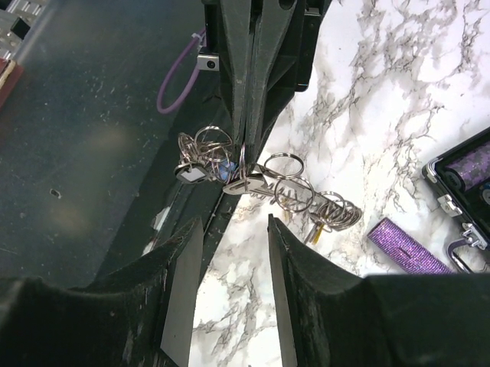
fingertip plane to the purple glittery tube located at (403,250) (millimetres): 91
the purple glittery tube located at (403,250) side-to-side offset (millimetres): 197 to the right
